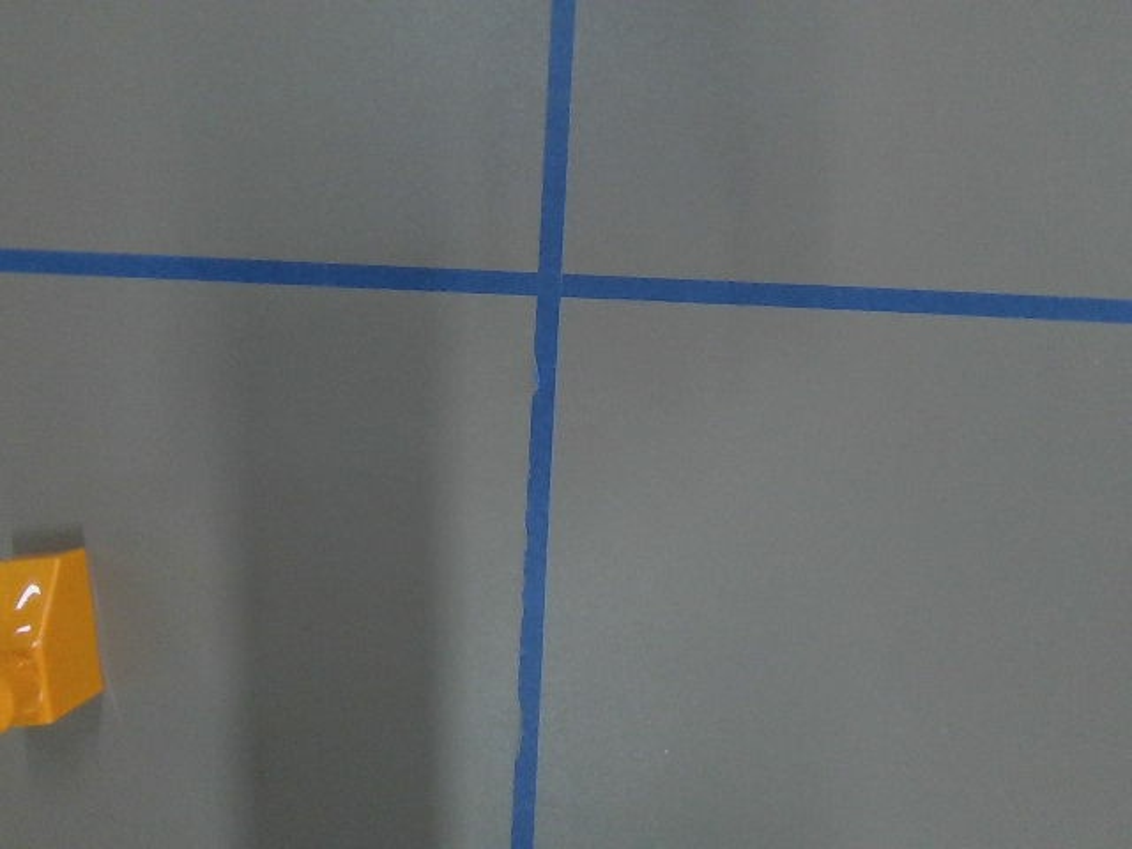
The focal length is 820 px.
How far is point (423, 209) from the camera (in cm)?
34.4
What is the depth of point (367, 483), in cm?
35.0
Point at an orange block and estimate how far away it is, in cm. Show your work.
Position in the image: (46, 632)
Opposite edges: (52, 550), (52, 724)
Apparent size = 724 - 550 = 174 px
Real size ≈ 6.8 cm
Depth = focal length * real size / apparent size = 820 * 6.8 / 174 = 32.0 cm
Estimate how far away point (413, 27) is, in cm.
34.1
